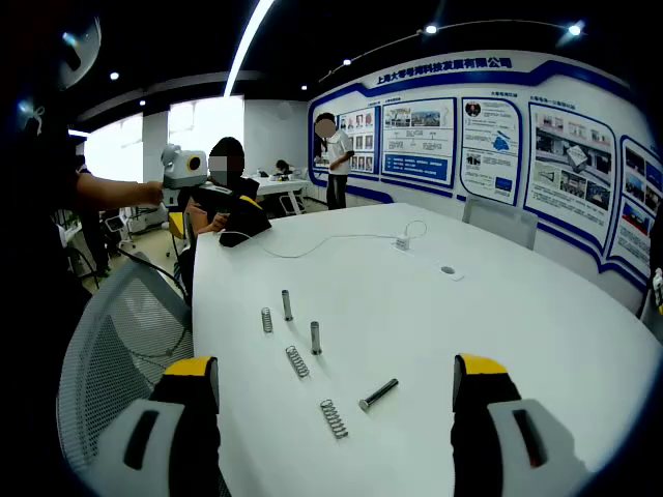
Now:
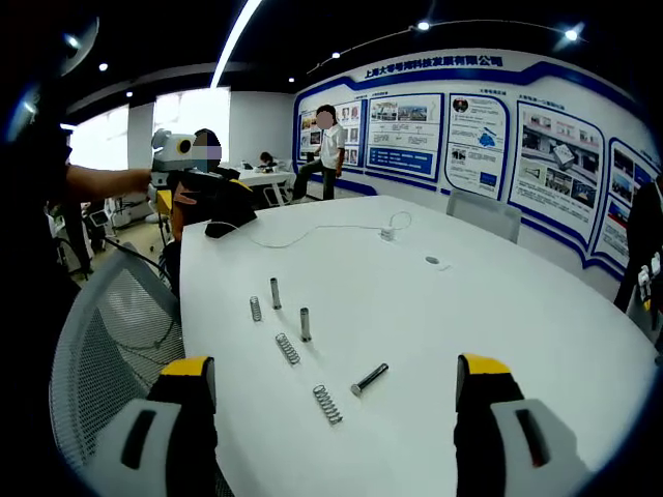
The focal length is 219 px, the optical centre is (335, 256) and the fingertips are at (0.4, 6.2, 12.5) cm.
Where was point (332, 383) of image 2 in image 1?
[339, 398]
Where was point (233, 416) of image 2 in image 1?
[241, 423]
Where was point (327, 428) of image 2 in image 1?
[333, 442]
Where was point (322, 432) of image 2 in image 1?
[328, 445]
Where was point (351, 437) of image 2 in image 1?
[356, 450]
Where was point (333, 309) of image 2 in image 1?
[344, 320]
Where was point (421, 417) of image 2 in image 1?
[428, 434]
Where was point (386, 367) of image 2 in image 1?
[396, 382]
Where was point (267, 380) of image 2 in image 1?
[275, 392]
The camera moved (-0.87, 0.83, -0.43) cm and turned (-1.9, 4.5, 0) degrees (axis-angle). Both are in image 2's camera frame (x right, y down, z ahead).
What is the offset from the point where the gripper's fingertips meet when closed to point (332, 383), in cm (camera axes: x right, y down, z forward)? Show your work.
Same point in image 1: (339, 398)
Lens distortion: too large to triangulate
Estimated depth ≈ 24.4 cm
Right of the camera ≈ -0.4 cm
Down from the camera ≈ 16.2 cm
Offset = (right, down, depth) - fingertips = (-0.4, 16.2, 24.4) - (0.4, 6.2, 12.5) = (-0.8, 10.0, 11.9) cm
Would closing now pinch that exact spot? no
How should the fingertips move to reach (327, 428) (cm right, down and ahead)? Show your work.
Same point in image 1: (333, 442)
Lens distortion: too large to triangulate
Estimated depth ≈ 18.6 cm
Right of the camera ≈ -0.8 cm
Down from the camera ≈ 19.0 cm
Offset = (right, down, depth) - fingertips = (-0.8, 19.0, 18.6) - (0.4, 6.2, 12.5) = (-1.2, 12.8, 6.1) cm
Would closing now pinch that exact spot? no
